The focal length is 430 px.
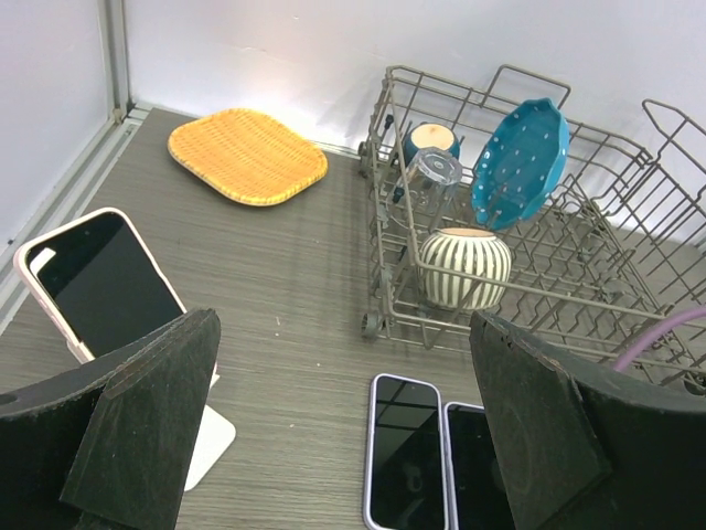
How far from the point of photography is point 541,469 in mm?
97

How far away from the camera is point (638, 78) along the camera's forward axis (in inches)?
27.34

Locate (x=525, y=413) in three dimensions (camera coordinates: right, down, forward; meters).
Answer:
(0.042, 0.036, 0.105)

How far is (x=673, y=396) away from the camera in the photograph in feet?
0.25

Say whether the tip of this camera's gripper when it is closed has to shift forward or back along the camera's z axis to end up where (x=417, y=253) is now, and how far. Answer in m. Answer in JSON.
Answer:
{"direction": "forward", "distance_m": 0.217}

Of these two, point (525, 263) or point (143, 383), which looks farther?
point (525, 263)

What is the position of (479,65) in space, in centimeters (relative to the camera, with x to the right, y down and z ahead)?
(19.8, -31.9, 68.1)

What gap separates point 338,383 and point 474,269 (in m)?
0.18

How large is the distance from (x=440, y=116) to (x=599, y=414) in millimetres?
728

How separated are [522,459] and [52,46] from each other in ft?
2.07

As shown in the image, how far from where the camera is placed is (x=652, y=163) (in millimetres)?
733

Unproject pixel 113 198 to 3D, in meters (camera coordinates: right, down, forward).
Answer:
(-0.295, -0.085, 0.526)

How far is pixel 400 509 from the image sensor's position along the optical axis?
0.37 metres

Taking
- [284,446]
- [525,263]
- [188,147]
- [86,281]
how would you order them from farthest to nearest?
1. [525,263]
2. [188,147]
3. [284,446]
4. [86,281]

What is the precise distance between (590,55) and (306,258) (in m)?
0.55

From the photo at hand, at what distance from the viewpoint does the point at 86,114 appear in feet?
2.01

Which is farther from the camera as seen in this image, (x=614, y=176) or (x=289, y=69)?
(x=614, y=176)

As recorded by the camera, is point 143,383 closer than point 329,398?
Yes

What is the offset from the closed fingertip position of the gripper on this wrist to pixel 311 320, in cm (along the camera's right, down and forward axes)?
(-4.4, 4.2, 34.1)

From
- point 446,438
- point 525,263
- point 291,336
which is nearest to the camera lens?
point 446,438

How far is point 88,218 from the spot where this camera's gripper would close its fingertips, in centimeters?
21.9

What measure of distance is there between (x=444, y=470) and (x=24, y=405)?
40.1 centimetres

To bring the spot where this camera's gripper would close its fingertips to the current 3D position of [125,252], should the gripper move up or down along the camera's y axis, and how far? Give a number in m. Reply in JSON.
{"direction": "up", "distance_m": 0.029}

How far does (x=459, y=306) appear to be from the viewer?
0.43 metres

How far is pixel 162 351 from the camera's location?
103 millimetres

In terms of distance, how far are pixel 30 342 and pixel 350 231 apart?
1.263ft

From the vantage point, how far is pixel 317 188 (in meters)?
0.66
